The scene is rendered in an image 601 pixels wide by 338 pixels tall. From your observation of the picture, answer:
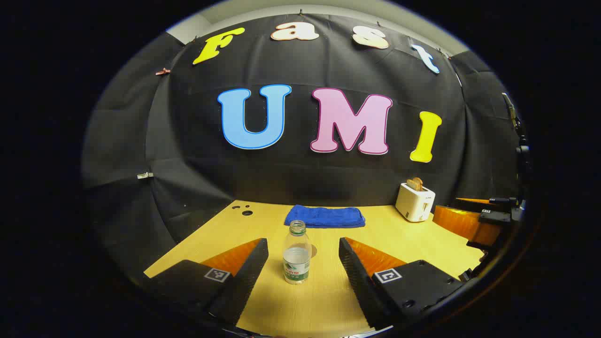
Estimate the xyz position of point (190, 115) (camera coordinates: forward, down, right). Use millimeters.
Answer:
(551, -316, -558)

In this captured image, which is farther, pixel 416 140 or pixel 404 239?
pixel 416 140

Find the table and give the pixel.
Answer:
(324, 300)

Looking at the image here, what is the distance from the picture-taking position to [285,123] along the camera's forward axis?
557 millimetres

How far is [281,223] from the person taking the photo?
552 mm

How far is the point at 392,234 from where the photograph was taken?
0.436 meters

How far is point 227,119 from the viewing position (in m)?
0.552

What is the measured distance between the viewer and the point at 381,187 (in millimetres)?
626

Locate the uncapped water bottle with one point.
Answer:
[296,254]

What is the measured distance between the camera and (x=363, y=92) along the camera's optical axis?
0.494 m

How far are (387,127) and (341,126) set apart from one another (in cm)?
21.0

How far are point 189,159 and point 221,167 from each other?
0.211 meters

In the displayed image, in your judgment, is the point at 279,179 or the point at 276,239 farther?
the point at 279,179

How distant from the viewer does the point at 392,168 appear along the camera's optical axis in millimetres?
588

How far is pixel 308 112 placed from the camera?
541 millimetres

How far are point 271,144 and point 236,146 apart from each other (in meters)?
0.156

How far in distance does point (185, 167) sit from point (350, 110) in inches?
33.54

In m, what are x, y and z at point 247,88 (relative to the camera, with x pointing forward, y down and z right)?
(0.512, -0.399, -0.227)

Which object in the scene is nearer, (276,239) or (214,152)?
(276,239)
